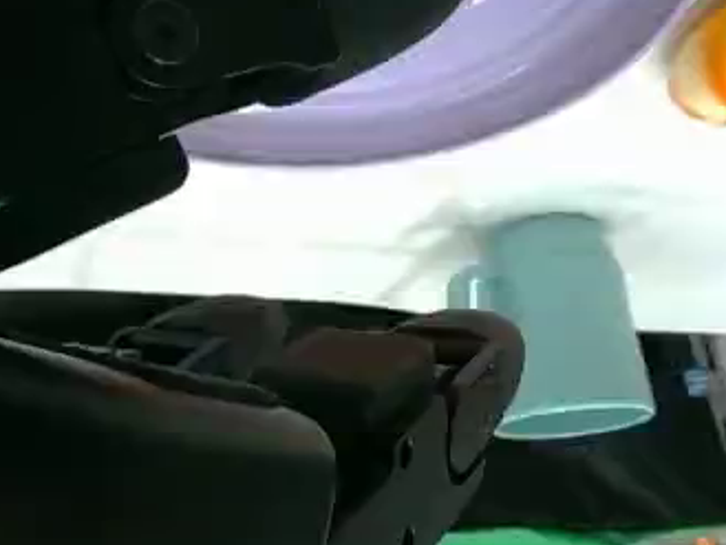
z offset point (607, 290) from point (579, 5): 17.3cm
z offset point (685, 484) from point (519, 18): 77.3cm
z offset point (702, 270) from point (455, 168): 15.0cm
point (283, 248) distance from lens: 44.7cm
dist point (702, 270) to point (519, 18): 31.2cm
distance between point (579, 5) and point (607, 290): 20.2cm
